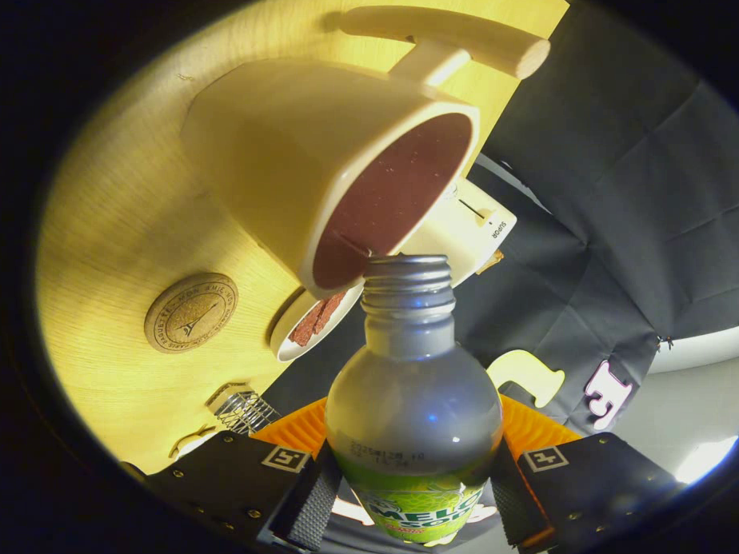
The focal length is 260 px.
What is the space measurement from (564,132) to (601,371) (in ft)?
3.430

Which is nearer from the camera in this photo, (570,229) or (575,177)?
(575,177)

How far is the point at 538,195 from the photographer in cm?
79.3

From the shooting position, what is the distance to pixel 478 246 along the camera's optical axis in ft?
1.100

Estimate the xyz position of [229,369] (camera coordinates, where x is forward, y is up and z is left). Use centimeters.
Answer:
(31.5, -14.4, 20.6)

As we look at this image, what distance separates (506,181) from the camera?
854 millimetres

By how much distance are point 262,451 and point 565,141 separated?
3.247 ft

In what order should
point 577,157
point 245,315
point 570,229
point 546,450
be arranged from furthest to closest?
point 570,229 > point 577,157 > point 245,315 > point 546,450

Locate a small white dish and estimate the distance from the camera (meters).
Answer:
(282, 340), 0.316 meters

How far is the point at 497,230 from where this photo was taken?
339mm

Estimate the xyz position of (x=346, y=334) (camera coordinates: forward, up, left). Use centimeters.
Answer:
(66.6, -17.0, 6.2)

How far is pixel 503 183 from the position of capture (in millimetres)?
849

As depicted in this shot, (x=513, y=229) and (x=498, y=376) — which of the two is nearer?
(x=498, y=376)

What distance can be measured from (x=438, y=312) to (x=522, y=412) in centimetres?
7.5

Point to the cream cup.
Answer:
[283,158]

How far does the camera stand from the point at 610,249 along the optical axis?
682 millimetres

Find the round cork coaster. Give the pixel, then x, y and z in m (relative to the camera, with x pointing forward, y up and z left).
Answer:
[192, 312], at (0.169, -0.028, 0.141)

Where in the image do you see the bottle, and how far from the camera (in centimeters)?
(413,406), 6.9 centimeters

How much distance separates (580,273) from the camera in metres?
0.763

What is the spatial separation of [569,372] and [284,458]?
3.265 ft

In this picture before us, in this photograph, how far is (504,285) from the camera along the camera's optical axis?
0.734 meters
